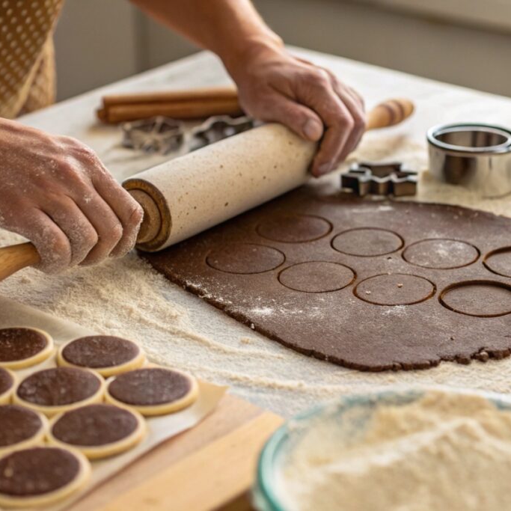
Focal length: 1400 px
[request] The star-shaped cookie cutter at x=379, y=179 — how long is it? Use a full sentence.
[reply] The estimated length of the star-shaped cookie cutter at x=379, y=179 is 6.4 cm.
